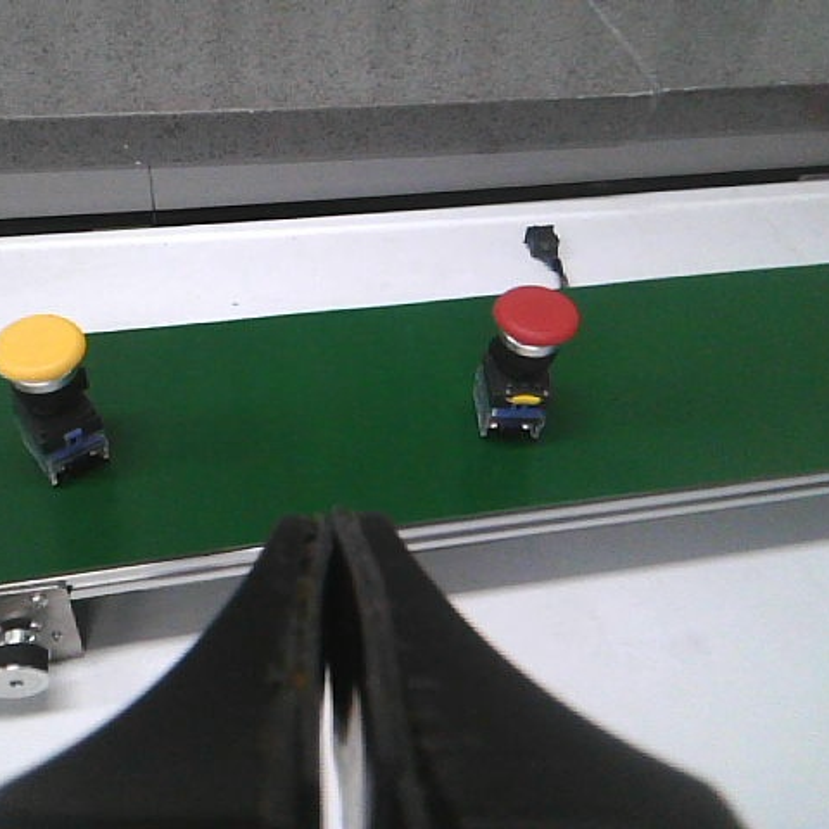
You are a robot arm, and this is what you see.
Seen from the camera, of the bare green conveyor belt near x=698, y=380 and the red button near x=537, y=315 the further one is the bare green conveyor belt.
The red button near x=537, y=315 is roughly 0.036 meters across.
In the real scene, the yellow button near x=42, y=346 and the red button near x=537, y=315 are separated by 0.213 meters, point to point.
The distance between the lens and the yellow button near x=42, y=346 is 0.350 meters.
